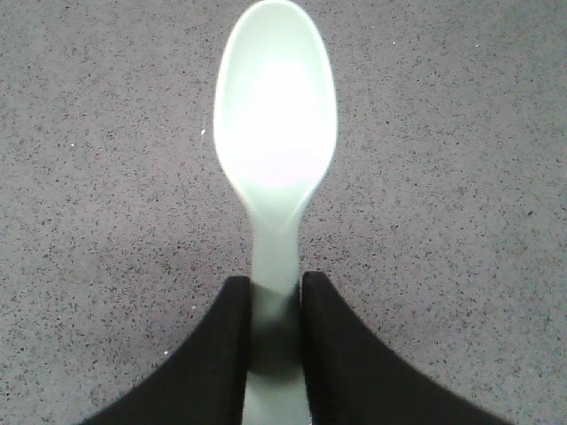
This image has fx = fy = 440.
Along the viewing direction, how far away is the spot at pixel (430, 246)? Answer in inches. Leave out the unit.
15

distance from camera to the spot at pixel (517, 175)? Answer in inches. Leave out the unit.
16

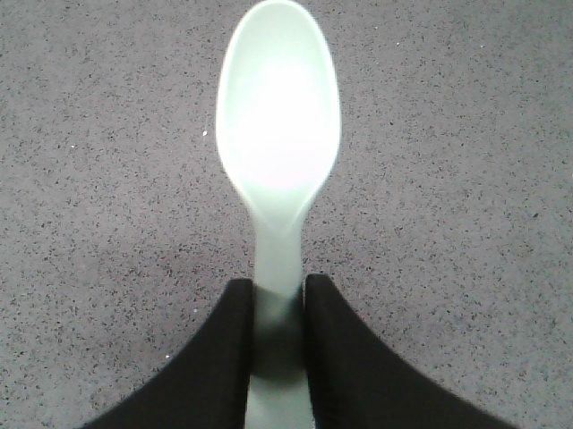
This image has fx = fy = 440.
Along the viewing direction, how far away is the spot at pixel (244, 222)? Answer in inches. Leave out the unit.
15

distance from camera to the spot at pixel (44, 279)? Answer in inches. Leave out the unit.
13

